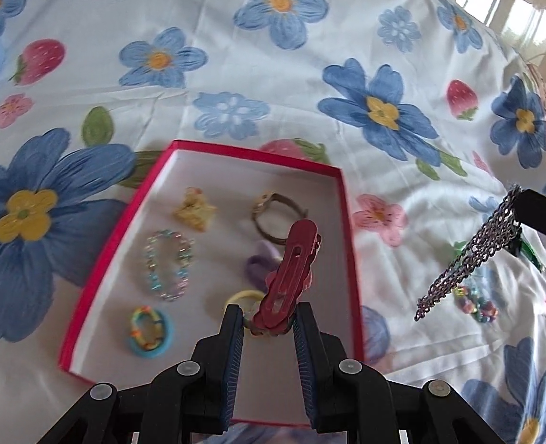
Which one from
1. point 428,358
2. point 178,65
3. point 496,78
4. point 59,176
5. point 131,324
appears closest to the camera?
point 131,324

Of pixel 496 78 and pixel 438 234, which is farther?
pixel 496 78

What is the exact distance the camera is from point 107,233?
25.0 centimetres

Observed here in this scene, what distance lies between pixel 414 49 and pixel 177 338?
0.697m

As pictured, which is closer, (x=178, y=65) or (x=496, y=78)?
(x=178, y=65)

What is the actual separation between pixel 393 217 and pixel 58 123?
47.7 cm

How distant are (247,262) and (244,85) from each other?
33.5cm

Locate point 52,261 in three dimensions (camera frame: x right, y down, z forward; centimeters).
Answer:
(-20.2, 3.4, 21.6)

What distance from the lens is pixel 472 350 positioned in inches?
9.29

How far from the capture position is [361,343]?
204 mm

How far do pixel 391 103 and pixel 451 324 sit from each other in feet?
1.578

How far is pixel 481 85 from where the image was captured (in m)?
0.584

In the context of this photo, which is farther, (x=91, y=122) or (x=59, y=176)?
(x=91, y=122)

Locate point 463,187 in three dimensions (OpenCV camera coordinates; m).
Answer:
(0.361, -0.070, 0.478)

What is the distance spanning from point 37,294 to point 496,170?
3.182ft

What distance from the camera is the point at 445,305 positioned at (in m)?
0.279

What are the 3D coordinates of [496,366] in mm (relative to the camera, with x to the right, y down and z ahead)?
(241, 150, 221)

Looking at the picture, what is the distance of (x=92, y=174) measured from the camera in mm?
293

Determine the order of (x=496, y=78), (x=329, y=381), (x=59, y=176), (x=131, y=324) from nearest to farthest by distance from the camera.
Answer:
(x=329, y=381), (x=131, y=324), (x=59, y=176), (x=496, y=78)

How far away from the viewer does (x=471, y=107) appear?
61.2cm

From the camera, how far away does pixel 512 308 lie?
0.973ft

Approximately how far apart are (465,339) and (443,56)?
0.633 metres

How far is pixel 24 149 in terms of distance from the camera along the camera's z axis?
284 mm
